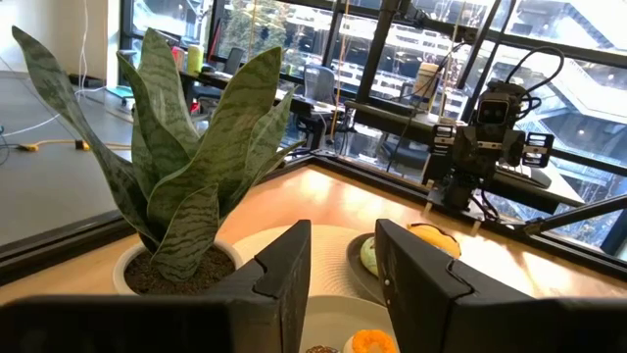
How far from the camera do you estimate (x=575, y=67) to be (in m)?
3.041

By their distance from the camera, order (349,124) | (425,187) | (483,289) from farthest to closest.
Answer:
(349,124)
(425,187)
(483,289)

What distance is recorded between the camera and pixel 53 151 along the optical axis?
3.067 metres

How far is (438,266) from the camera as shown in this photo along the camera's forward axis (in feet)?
0.232

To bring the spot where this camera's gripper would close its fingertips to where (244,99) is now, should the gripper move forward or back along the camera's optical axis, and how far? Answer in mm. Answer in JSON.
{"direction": "forward", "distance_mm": 57}

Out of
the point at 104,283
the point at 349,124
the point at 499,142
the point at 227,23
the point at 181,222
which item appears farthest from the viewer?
the point at 227,23

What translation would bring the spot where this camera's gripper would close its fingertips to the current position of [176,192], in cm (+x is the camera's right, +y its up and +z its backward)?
(-9.7, 1.1, -8.8)

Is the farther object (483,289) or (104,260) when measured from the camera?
(104,260)

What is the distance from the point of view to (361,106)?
1.545 metres

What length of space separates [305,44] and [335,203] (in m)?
3.640

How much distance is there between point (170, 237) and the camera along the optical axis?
0.211 m

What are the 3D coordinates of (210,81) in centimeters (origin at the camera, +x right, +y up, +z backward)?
(-124.2, 114.1, -369.9)

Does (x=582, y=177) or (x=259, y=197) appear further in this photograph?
(x=582, y=177)

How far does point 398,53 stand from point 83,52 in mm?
4732

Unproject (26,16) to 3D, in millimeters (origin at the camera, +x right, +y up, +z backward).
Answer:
(-3797, 2141, -4133)

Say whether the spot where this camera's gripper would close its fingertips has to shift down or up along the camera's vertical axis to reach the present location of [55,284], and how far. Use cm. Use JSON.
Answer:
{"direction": "down", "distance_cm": 7.6}

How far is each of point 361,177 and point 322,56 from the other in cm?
329.0

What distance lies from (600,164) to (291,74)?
347.0 cm

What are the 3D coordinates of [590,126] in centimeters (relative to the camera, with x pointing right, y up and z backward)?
(269.4, 52.5, -308.2)

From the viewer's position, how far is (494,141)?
0.536 metres

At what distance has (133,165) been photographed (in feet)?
0.751

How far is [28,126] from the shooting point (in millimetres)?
3289

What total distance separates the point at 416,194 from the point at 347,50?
3133 millimetres

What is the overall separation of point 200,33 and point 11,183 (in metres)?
2.954

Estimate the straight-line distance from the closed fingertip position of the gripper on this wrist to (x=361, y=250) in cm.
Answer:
35.1

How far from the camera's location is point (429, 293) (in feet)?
0.225
